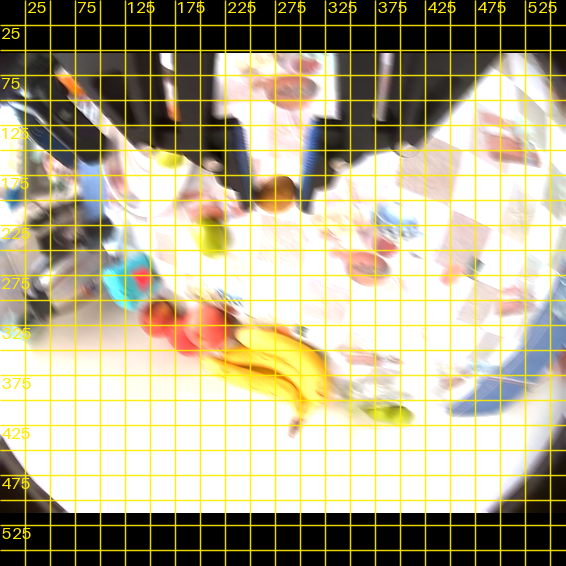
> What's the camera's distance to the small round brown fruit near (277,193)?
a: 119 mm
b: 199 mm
a
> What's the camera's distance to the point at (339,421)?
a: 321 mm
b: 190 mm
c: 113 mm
a
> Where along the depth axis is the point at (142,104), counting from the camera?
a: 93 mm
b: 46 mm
b
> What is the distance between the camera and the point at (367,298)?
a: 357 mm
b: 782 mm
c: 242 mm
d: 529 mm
c
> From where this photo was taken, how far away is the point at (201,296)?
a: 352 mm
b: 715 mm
a
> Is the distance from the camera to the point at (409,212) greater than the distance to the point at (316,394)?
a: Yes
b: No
b
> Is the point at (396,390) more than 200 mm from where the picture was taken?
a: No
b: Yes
b
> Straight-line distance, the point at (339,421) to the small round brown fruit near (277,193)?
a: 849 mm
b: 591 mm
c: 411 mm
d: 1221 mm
c
